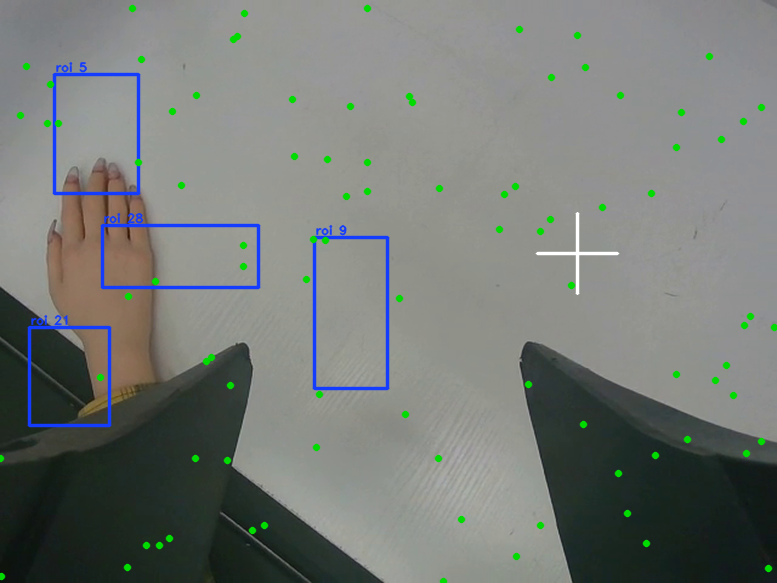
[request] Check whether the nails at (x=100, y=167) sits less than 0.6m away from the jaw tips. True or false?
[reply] True
